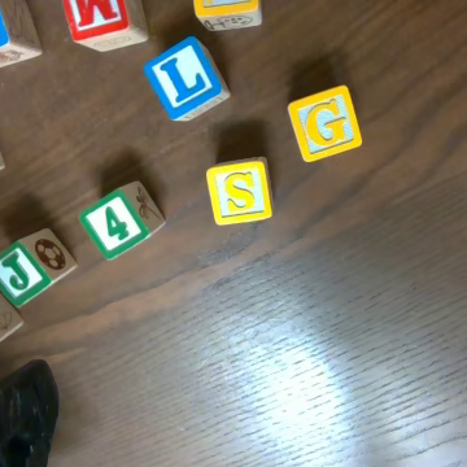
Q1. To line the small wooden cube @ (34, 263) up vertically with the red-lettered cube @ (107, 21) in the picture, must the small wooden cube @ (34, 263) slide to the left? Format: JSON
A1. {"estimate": "no"}

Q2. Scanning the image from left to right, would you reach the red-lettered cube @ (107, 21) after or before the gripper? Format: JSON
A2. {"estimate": "before"}

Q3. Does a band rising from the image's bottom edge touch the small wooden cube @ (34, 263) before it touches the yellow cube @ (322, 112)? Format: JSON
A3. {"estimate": "yes"}

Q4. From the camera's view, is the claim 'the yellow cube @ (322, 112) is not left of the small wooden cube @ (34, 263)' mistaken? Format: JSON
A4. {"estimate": "no"}

